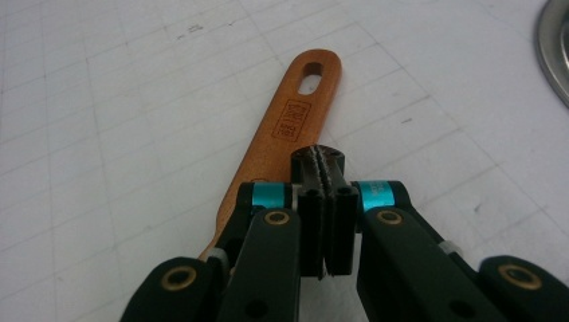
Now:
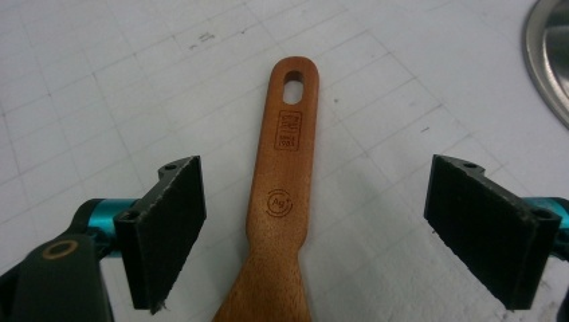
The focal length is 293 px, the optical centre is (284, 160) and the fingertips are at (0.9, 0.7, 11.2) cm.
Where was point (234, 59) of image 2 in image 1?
[216, 48]
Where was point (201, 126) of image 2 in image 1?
[171, 108]
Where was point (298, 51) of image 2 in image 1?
[281, 41]
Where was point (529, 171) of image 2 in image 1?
[531, 172]
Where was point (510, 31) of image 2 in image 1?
[521, 22]
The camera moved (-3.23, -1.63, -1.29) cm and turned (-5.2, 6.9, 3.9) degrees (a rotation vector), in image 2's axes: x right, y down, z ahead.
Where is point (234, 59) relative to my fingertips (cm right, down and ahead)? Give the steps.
In image 1: (216, 48)
Lens distortion: small
Without the rotation = (216, 48) rotated by (5.2, -6.9, -3.9) degrees = (165, 18)
Parallax in x = 165 − 234 = -69 px
Pixels from centre = 165 − 284 = -119 px
Depth = (focal length × move right − pixels from centre × move ahead) / parallax = (293 × (-3.23) − (-119) × (-1.29)) / (-69) = (-946.39 − 153.51) / (-69) = -1099.9 / (-69) = 15.9 cm
Right of the camera = (x − centre x) × depth / focal length = (234 − 284) × 15.9 / 293 = -2.7 cm
Down from the camera = (y − centre y) × depth / focal length = (59 − 160) × 15.9 / 293 = -5.5 cm
From the fingertips = (right, down, depth) − fingertips = (-2.7, -5.5, 15.9) − (0.9, 0.7, 11.2) = (-3.6, -6.2, 4.7) cm
Between the fingers? no
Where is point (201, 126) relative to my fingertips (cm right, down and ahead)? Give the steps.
In image 1: (171, 108)
Lens distortion: small
Without the rotation = (171, 108) rotated by (5.2, -6.9, -3.9) degrees = (121, 86)
Parallax in x = 121 − 201 = -80 px
Pixels from centre = 121 − 284 = -163 px
Depth = (focal length × move right − pixels from centre × move ahead) / parallax = (293 × (-3.23) − (-163) × (-1.29)) / (-80) = (-946.39 − 210.27) / (-80) = -1156.66 / (-80) = 14.5 cm
Right of the camera = (x − centre x) × depth / focal length = (201 − 284) × 14.5 / 293 = -4.1 cm
Down from the camera = (y − centre y) × depth / focal length = (126 − 160) × 14.5 / 293 = -1.7 cm
From the fingertips = (right, down, depth) − fingertips = (-4.1, -1.7, 14.5) − (0.9, 0.7, 11.2) = (-5.0, -2.4, 3.3) cm
Between the fingers? no
